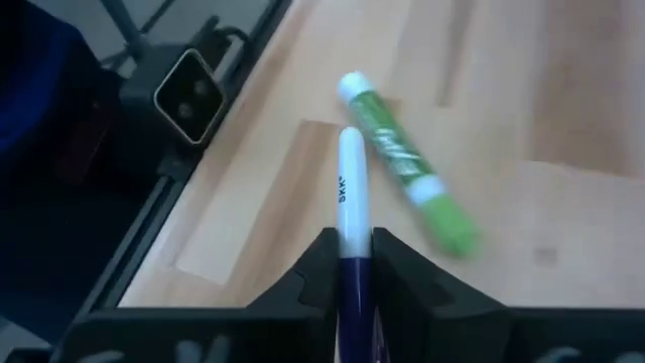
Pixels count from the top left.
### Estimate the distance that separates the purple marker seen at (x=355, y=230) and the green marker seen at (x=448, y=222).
6.8 centimeters.

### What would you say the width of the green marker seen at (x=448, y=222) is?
1.6 centimeters.

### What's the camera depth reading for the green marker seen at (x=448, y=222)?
14.6 centimeters.

